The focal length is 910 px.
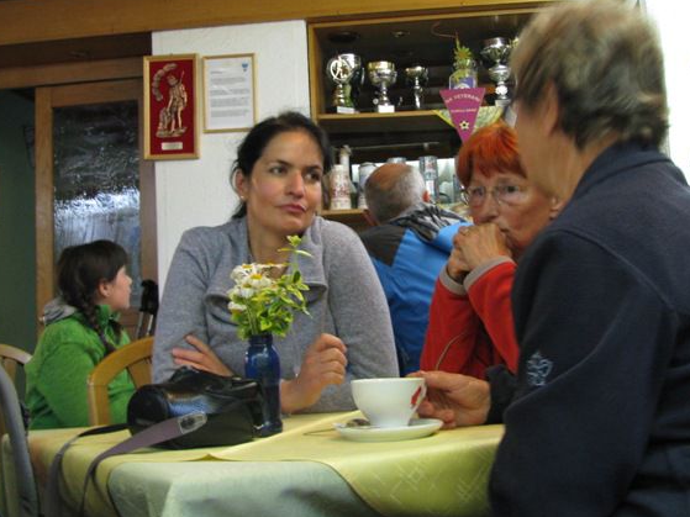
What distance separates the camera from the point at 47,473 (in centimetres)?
153

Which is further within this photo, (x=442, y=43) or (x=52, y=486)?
(x=442, y=43)

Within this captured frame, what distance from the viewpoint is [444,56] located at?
16.2 feet

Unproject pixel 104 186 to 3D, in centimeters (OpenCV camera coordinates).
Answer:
(-129, -38, 490)

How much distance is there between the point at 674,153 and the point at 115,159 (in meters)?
2.84

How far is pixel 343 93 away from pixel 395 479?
3.70 m

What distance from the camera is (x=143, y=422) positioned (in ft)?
4.16

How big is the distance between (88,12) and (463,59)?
1860 mm

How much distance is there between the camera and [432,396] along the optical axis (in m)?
1.36

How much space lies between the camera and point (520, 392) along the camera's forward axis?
0.92 m

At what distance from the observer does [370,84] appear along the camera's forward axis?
4.87 m

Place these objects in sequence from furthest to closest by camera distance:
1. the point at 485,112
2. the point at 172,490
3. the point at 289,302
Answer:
the point at 485,112 > the point at 289,302 > the point at 172,490

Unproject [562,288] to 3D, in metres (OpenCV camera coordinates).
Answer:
(0.21, 0.03, 0.86)

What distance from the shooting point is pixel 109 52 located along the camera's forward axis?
473 cm

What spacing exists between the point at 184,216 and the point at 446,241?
6.64 ft

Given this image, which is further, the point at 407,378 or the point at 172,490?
the point at 407,378

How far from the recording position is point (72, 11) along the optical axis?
4465mm

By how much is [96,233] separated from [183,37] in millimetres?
1149

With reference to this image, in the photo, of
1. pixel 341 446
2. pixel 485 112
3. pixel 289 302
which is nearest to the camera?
pixel 341 446

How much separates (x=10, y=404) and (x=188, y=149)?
301 cm

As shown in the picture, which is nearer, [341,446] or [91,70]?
[341,446]

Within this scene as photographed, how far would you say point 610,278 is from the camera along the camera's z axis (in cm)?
84

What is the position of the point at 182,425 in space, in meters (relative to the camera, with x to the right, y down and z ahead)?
(-0.21, 0.21, 1.16)
